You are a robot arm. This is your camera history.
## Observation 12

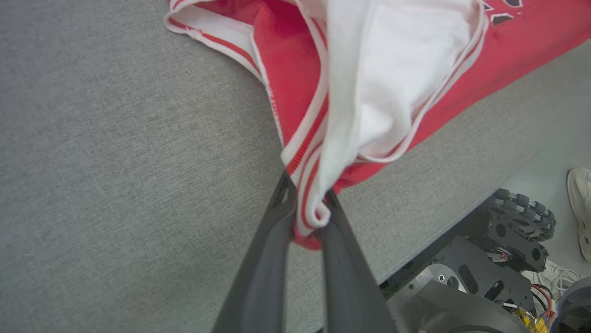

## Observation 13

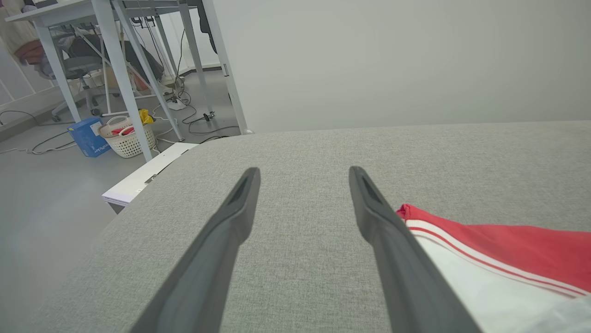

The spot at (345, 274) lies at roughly 19.8cm from the camera.
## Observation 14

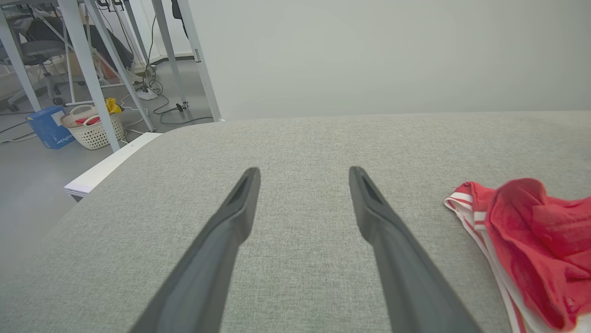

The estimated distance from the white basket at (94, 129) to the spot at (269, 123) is 122.9cm.
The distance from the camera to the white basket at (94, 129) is 113.8cm.
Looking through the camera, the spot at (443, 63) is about 54.7cm away.
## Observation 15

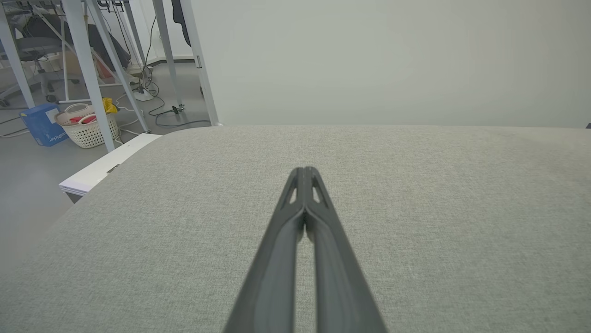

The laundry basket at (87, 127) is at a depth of 112.0cm.
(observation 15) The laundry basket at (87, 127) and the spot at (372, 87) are 137.8cm apart.
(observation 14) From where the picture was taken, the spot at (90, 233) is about 24.6cm away.
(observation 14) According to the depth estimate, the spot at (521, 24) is 47.3cm from the camera.
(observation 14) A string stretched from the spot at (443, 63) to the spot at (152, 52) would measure 294.2cm.
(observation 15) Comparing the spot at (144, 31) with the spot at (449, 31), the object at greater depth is the spot at (144, 31).
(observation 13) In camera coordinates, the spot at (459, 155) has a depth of 30.5cm.
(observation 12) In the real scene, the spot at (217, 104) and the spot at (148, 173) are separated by 6.0cm, point to point.
